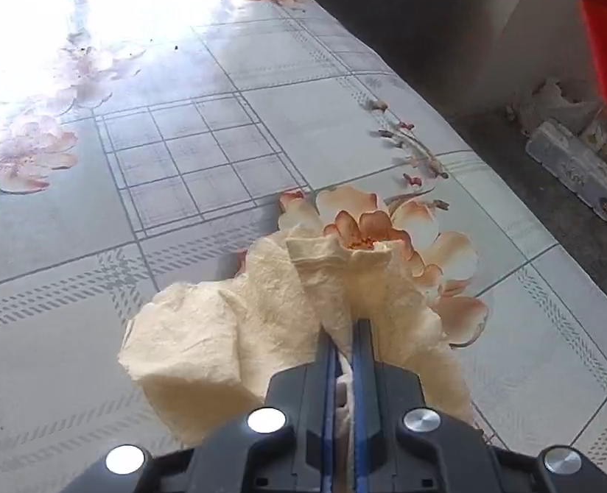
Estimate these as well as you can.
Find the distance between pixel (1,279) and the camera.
Around 16.9 cm
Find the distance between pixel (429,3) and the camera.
Around 104.0 cm
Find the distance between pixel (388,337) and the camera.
Around 11.1 cm
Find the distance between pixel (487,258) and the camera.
Around 24.9 cm
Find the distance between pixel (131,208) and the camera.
Around 21.1 cm
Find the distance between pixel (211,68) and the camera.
Around 29.9 cm
